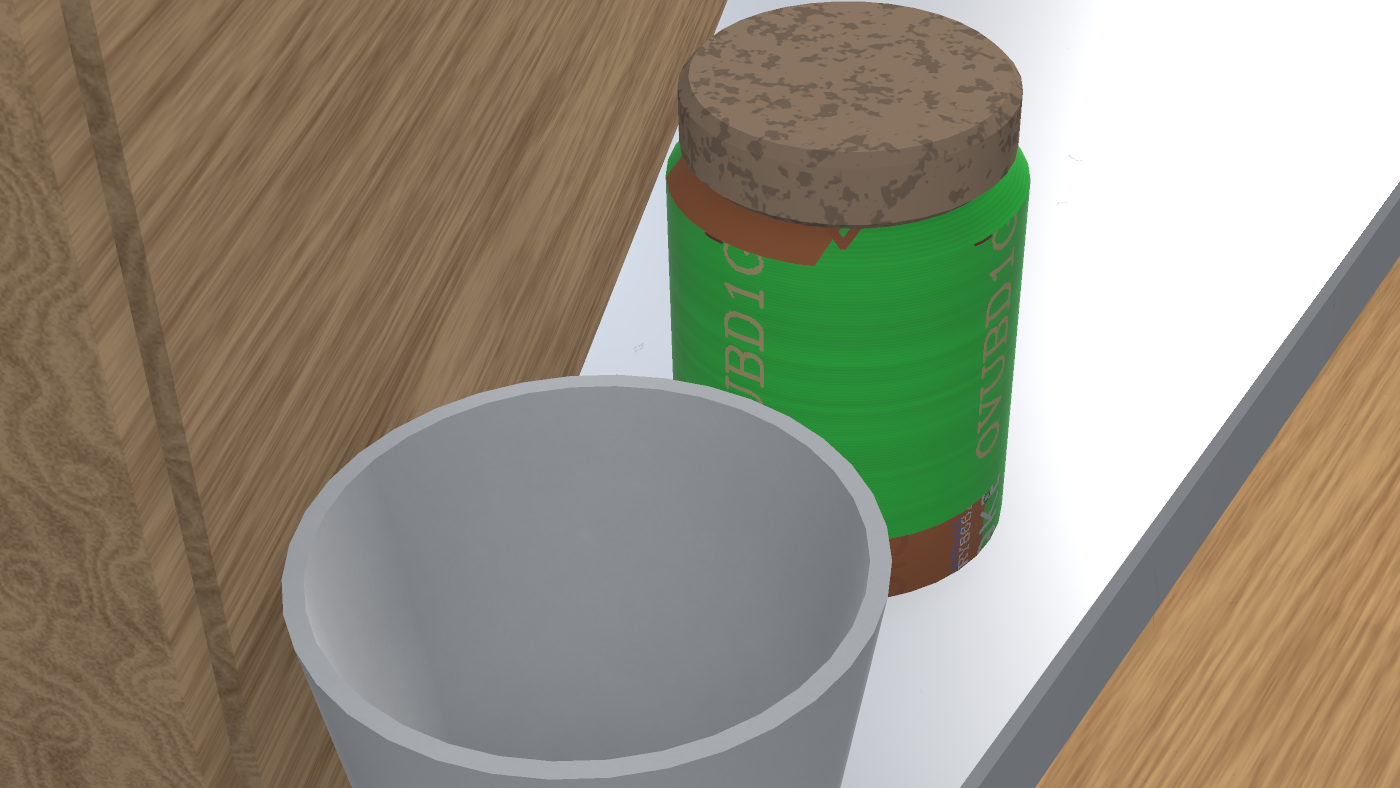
Prompt: Is the spot at pixel (1341, 261) farther from the camera than the spot at pixel (1186, 572), or is it the other way around?
Response: The spot at pixel (1186, 572) is more distant.

Prompt: Give the depth of the jar at (859, 252) relative to the camera.
Response: Roughly 34 centimeters.

Prompt: Give me the range from the camera to the spot at pixel (461, 25).
Response: Estimated at 34 centimeters.

Prompt: From the spot at pixel (1332, 718), how far is the jar at (859, 252)?
Response: Somewhere around 117 centimeters.

